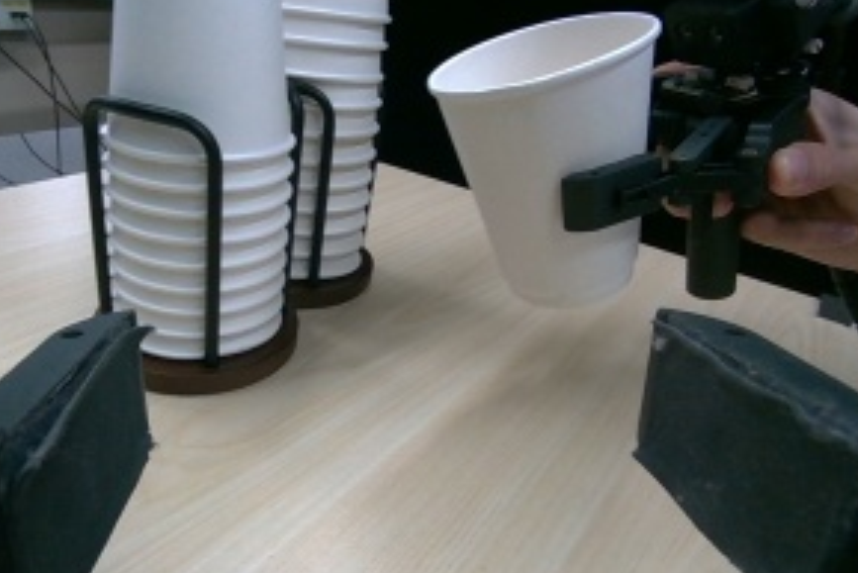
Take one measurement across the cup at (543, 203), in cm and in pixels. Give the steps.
True span ≈ 12.6 cm
Edges: (543, 25), (543, 304)
Apparent span = 304 - 25 = 279 px
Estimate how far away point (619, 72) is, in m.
0.229
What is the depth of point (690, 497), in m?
0.086
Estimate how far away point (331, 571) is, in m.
0.224
